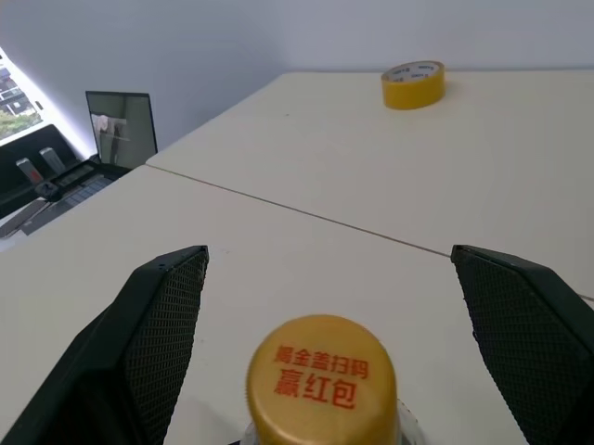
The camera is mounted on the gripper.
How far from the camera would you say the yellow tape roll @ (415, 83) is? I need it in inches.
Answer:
17.6
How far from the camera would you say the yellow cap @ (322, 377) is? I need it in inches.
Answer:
3.0
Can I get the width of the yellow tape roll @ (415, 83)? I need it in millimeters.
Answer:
76
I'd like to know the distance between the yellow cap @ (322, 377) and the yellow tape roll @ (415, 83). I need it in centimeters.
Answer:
44.7
